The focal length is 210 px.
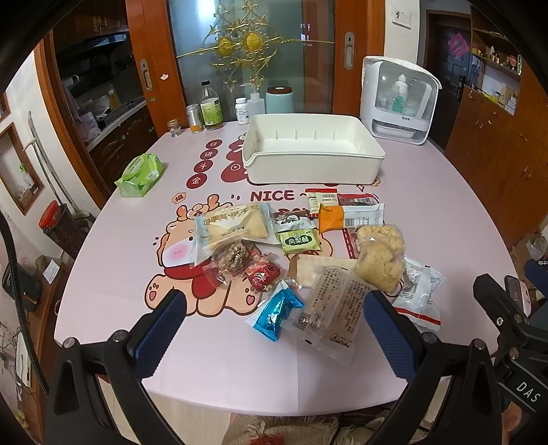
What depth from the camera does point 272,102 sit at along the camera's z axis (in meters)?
0.621

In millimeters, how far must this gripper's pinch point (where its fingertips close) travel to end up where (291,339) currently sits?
174

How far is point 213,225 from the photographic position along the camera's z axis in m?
0.362

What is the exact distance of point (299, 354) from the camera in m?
0.247

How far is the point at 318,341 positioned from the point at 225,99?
86.0cm

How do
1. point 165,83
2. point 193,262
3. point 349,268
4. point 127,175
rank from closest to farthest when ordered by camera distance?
point 349,268 → point 193,262 → point 127,175 → point 165,83

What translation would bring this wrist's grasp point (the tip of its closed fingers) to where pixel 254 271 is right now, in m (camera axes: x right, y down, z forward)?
(-0.026, 0.022, 0.167)

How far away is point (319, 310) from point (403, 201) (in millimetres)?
346

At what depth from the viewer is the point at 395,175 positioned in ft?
1.582

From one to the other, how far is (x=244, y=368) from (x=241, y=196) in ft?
1.096

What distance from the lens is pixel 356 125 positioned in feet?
1.741

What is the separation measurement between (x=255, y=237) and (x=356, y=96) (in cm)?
72.8

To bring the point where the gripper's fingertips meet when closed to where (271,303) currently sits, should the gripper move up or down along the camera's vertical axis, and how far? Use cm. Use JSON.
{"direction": "down", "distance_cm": 6.1}

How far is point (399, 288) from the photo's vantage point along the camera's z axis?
11.41 inches

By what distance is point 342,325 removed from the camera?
9.13 inches

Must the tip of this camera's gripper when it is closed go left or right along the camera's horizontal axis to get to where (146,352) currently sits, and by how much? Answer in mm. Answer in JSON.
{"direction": "left", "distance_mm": 49}

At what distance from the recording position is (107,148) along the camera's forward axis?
3.543 feet

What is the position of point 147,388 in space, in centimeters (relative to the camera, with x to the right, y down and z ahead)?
(-18.6, 23.3, 20.7)

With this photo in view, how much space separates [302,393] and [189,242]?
318mm

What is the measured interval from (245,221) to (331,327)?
0.215 m

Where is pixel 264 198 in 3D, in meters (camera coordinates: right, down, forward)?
(-0.017, -0.070, 0.441)

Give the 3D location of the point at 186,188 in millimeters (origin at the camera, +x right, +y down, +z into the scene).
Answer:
(-213, -107, 483)

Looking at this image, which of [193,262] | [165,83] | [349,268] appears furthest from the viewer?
[165,83]

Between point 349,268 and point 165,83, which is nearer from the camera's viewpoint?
point 349,268

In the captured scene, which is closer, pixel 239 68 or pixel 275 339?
pixel 275 339

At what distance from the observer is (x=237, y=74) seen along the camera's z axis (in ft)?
2.072

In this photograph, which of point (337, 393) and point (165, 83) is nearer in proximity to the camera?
point (337, 393)
